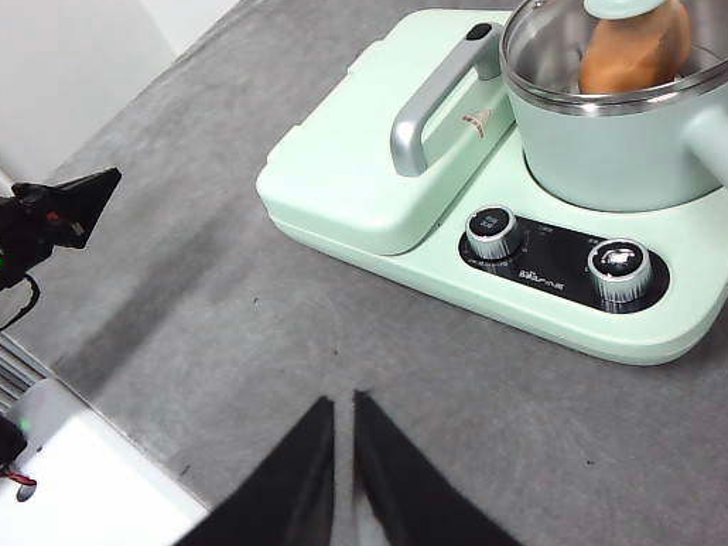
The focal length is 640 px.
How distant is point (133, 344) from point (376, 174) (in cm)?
28.8

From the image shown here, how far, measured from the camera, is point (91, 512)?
19.07 inches

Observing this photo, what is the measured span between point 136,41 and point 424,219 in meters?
1.326

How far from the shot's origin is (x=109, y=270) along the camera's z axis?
67.4 cm

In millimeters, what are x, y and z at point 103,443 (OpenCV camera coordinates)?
(-215, 141, 523)

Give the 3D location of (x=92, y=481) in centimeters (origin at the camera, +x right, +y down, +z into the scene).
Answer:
(-21.5, 16.5, 50.3)

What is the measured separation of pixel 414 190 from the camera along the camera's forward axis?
0.448 metres

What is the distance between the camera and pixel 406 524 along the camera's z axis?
78mm

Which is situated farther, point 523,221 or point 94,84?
point 94,84

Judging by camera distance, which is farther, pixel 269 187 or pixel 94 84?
pixel 94 84

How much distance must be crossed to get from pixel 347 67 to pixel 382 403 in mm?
459

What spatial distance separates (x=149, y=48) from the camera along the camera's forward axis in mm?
1548

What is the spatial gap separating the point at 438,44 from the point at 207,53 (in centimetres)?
49.9

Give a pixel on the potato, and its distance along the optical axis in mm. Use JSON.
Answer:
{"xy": [632, 47], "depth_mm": 382}

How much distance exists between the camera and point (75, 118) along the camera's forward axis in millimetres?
1484

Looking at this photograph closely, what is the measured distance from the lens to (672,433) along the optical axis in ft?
1.228

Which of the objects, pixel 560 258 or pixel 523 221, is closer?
pixel 560 258

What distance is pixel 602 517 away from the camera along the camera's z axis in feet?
1.181
